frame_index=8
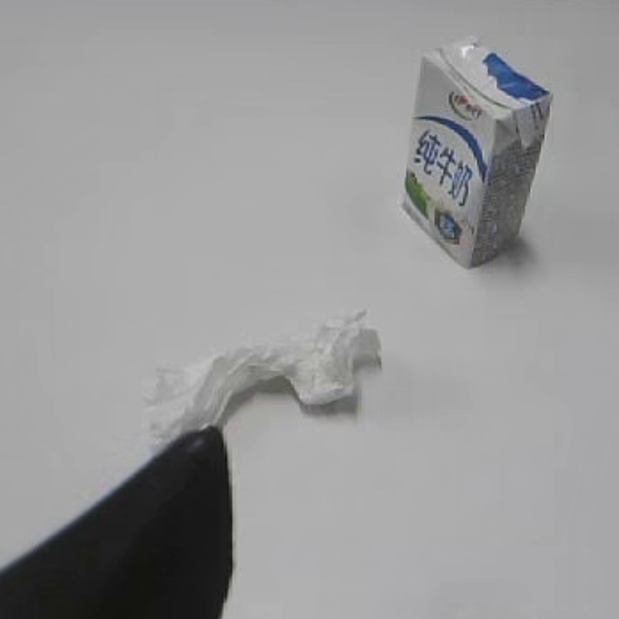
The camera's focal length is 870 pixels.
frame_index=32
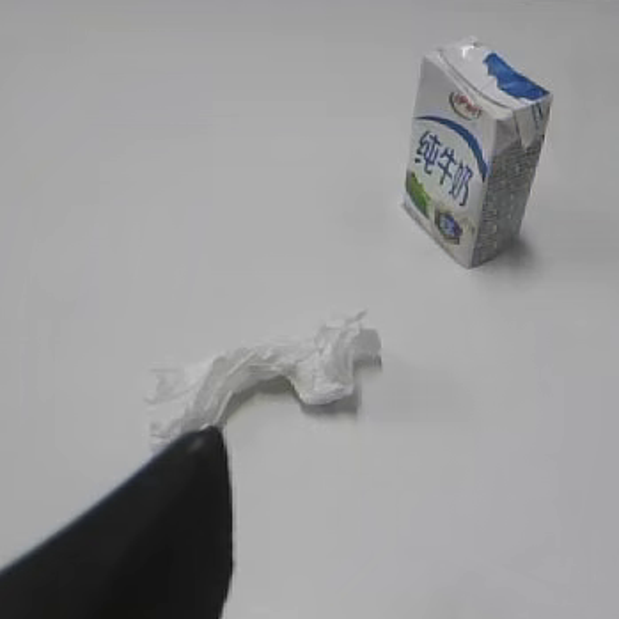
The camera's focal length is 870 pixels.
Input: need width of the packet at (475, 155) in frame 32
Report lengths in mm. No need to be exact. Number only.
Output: 71
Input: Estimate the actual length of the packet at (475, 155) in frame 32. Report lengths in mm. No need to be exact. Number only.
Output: 113
